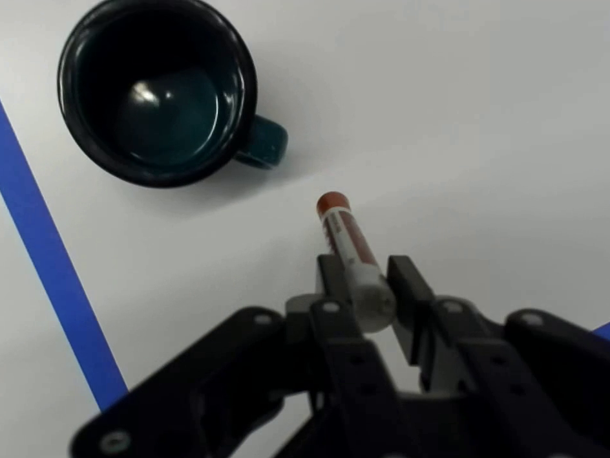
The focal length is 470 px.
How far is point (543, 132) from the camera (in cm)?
41.2
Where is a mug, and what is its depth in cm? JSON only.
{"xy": [156, 70], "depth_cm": 31.5}
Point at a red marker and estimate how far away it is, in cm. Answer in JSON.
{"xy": [371, 295], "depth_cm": 15.8}
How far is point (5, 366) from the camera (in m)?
0.338
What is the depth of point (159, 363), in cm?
36.2
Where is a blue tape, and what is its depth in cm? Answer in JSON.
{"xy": [61, 272], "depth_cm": 33.9}
